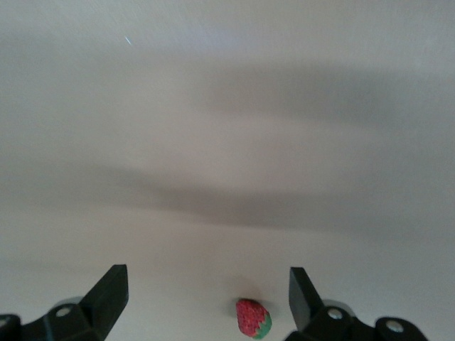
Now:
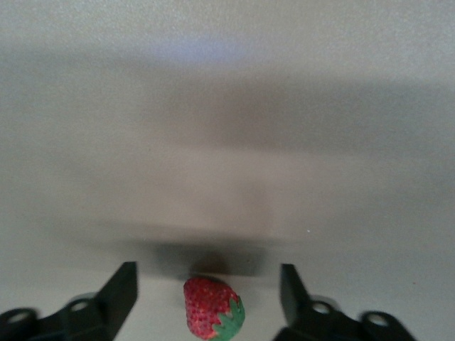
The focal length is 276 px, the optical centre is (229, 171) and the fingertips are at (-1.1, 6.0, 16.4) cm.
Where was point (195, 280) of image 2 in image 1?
[243, 302]
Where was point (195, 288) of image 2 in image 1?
[243, 307]
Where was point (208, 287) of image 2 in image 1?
[251, 306]
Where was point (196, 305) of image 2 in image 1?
[245, 317]
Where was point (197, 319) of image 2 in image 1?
[246, 325]
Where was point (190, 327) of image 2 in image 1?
[242, 330]
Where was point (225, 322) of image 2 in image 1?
[261, 327]
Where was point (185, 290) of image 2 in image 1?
[237, 307]
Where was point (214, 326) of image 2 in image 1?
[256, 329]
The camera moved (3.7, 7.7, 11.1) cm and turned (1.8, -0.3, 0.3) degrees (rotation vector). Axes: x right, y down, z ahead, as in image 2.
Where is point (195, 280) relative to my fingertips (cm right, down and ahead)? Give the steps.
Same point in image 1: (243, 302)
Lens distortion: small
With the camera's turn undone = (243, 302) rotated by (-1.8, 0.3, -0.3) degrees = (245, 313)
Shift in x = 245 - 195 = 50 px
Pixels from centre = 245 - 229 = 16 px
Depth = (focal length * move right - pixels from centre * move ahead) / shift = (276 * 3.7 - 16 * 11.1) / 50 = (1021.2 - 177.6) / 50 = 843.6 / 50 = 16.9 cm
Right of the camera = (x - centre x) * depth / focal length = (195 - 229) * 16.9 / 276 = -2.1 cm
Down from the camera = (y - centre y) * depth / focal length = (280 - 171) * 16.9 / 276 = 6.7 cm
From the fingertips = (right, down, depth) - fingertips = (-2.1, 6.7, 16.9) - (-1.1, 6.0, 16.4) = (-1.0, 0.7, 0.5) cm
Between the fingers? yes
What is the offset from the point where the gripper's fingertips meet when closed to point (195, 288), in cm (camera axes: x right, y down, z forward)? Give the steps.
Same point in image 1: (243, 307)
Lens distortion: small
With the camera's turn undone = (243, 307) rotated by (-1.8, 0.3, -0.3) degrees = (245, 318)
Shift in x = 245 - 195 = 50 px
Pixels from centre = 245 - 229 = 16 px
Depth = (focal length * move right - pixels from centre * move ahead) / shift = (276 * 3.7 - 16 * 11.1) / 50 = (1021.2 - 177.6) / 50 = 843.6 / 50 = 16.9 cm
Right of the camera = (x - centre x) * depth / focal length = (195 - 229) * 16.9 / 276 = -2.1 cm
Down from the camera = (y - centre y) * depth / focal length = (288 - 171) * 16.9 / 276 = 7.2 cm
From the fingertips = (right, down, depth) - fingertips = (-2.1, 7.2, 16.9) - (-1.1, 6.0, 16.4) = (-1.0, 1.2, 0.5) cm
Between the fingers? maybe
